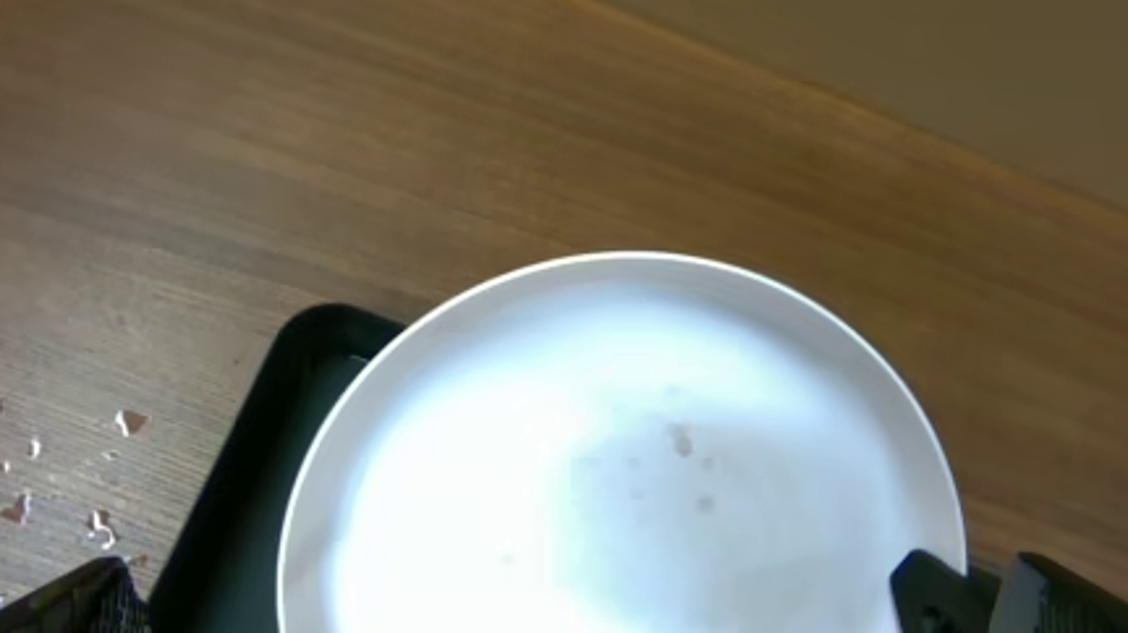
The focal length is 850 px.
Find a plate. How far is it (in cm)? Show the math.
Position in the image: (626, 485)
Endpoints: (289, 512), (959, 512)
Size in pixels = 959 - 289 = 670 px
Actual size ≈ 18.4 cm
Depth = focal length × actual size / size in pixels = 850 × 18.4 / 670 = 23.3 cm
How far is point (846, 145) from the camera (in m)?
0.526
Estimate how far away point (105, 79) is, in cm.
43.9
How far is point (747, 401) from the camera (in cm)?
24.3
